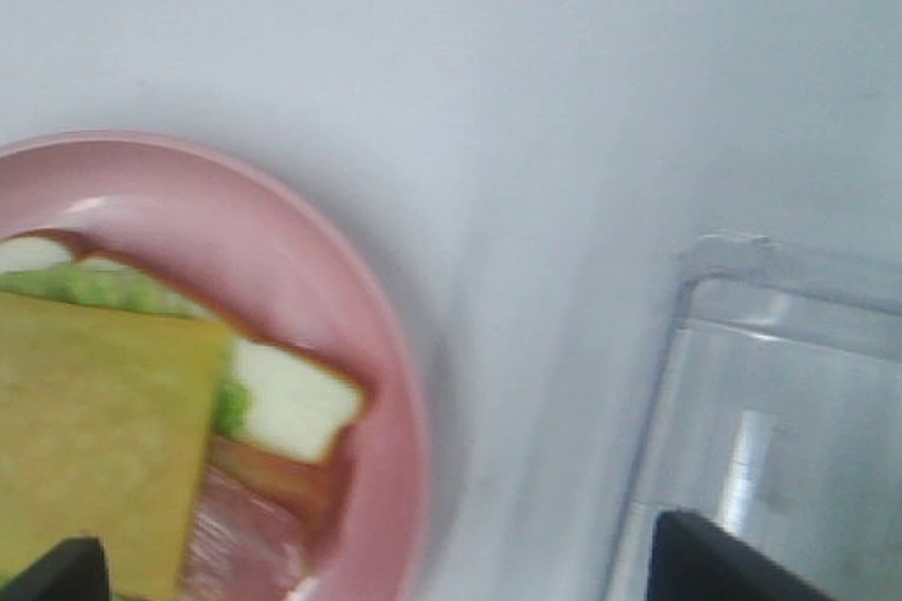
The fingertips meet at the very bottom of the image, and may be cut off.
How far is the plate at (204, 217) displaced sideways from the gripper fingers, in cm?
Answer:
Roughly 4.6 cm to the left.
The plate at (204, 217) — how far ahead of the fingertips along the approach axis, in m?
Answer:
Something like 0.174 m.
